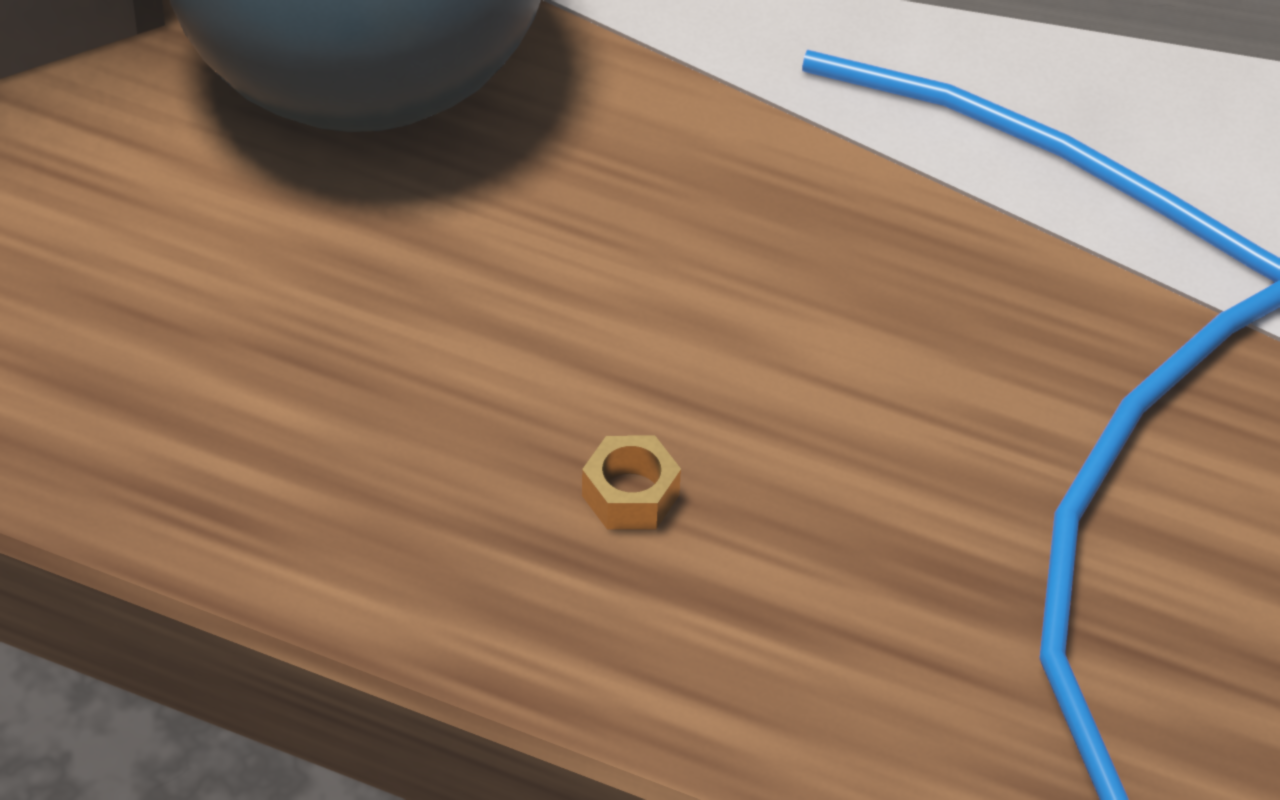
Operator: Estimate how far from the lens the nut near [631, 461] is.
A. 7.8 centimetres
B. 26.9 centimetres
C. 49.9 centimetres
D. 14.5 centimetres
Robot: C
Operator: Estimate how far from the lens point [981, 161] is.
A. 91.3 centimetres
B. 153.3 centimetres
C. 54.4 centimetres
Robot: C
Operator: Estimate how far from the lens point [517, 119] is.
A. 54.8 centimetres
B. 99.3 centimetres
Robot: A
